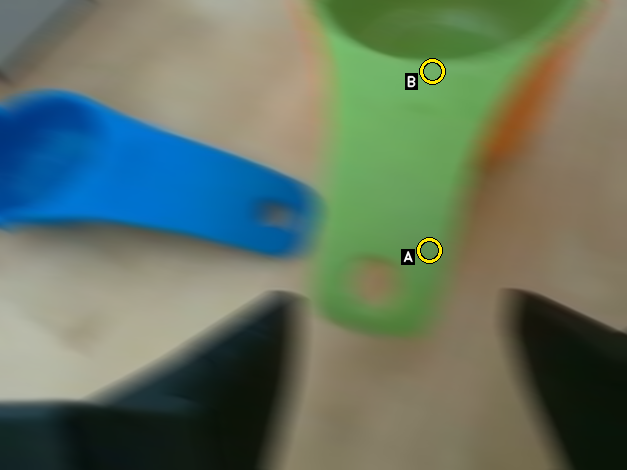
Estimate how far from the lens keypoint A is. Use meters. 0.093
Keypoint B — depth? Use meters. 0.101
